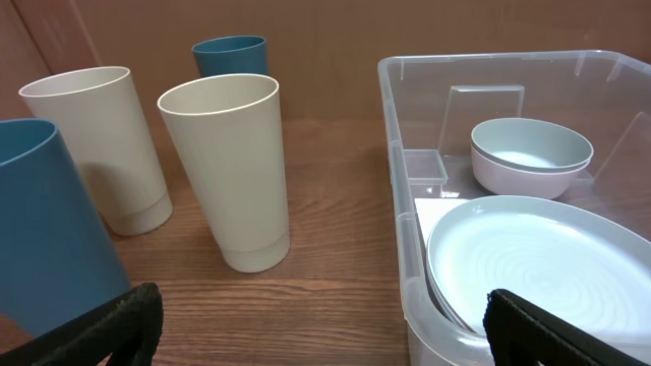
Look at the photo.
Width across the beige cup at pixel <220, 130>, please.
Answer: 75 mm
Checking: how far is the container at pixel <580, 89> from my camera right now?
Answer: 405 mm
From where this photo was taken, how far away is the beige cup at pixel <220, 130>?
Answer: 221 mm
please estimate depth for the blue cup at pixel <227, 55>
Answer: 368 mm
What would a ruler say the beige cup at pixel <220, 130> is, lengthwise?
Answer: 176 mm
